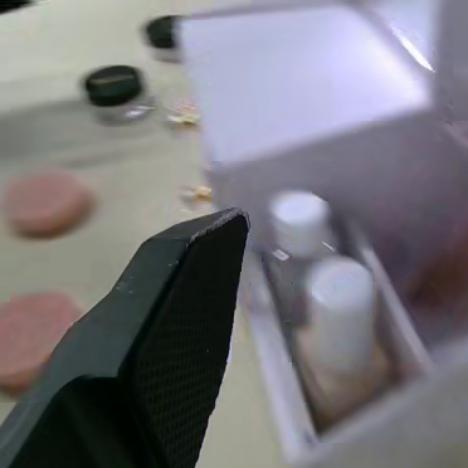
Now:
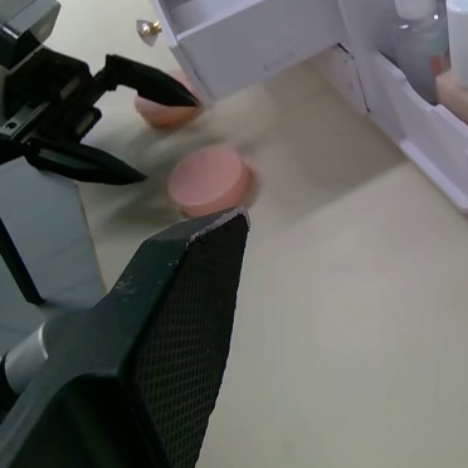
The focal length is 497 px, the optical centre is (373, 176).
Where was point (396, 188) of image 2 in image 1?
[238, 419]
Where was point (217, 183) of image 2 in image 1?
[31, 351]
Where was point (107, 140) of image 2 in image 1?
out of view
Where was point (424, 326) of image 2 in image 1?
out of view
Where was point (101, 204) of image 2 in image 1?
out of view
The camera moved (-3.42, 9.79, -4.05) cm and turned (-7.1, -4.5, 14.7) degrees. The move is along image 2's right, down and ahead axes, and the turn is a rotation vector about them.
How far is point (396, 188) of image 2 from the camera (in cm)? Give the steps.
Match in image 1: (238, 419)
Lens distortion: small
Without the rotation = (238, 419) rotated by (7.1, 4.5, -14.7) degrees = (338, 364)
Parallax in y = 364 - 188 = 176 px
Pixels from centre = 364 - 176 = 188 px
Depth = (focal length · move down - pixels from centre · move ahead) / parallax = (497 · 9.79 - 188 · (-4.05)) / 176 = (4865.63 - (-761.4)) / 176 = 5627.03 / 176 = 32.0 cm
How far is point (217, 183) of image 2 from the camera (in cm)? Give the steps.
Match in image 1: (31, 351)
Lens distortion: too large to triangulate
Depth ≈ 33.1 cm
